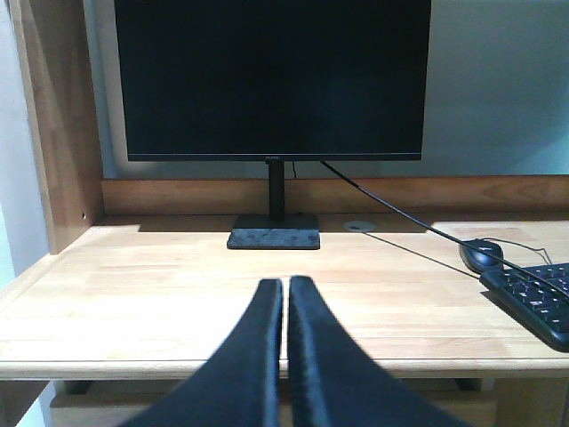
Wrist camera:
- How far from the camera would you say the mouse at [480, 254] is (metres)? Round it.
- 0.72 meters
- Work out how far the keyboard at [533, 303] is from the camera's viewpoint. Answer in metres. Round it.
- 0.57 meters
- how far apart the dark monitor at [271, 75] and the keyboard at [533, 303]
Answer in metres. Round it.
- 0.54 meters
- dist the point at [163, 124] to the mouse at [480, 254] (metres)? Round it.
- 0.59 meters
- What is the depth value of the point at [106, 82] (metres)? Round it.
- 0.96 meters
